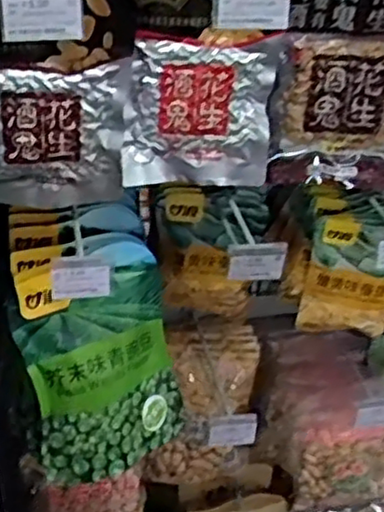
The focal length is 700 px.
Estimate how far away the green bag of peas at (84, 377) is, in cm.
75.2
